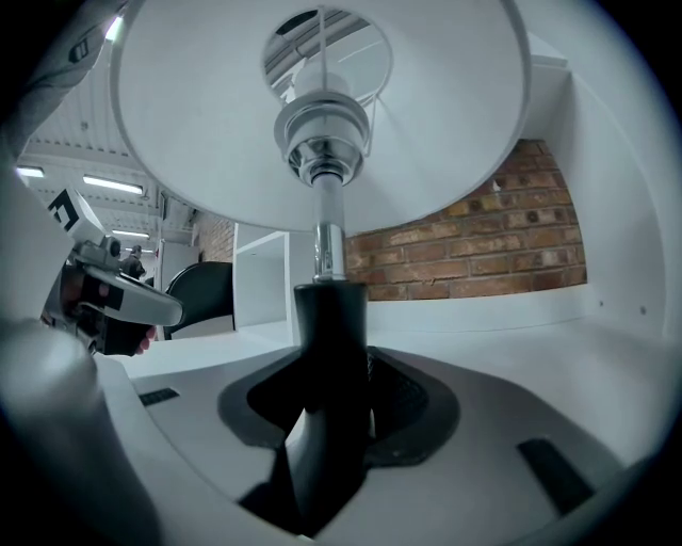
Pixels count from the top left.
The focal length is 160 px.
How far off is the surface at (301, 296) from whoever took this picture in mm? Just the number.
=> 89
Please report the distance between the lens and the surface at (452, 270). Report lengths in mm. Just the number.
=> 399
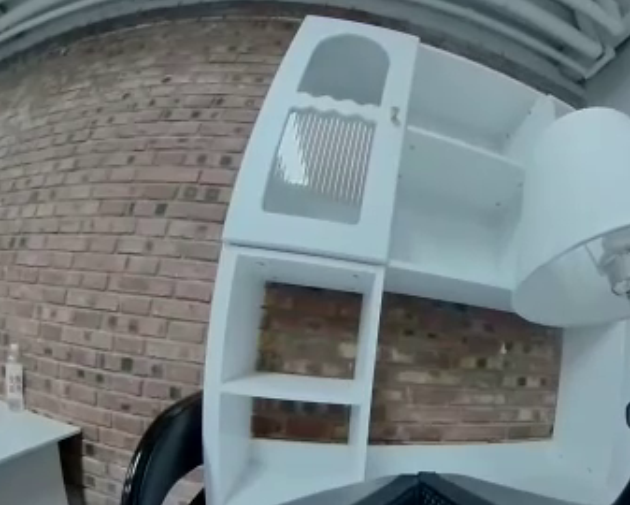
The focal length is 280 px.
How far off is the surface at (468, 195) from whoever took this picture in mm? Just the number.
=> 747
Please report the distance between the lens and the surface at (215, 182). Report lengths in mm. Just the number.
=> 931
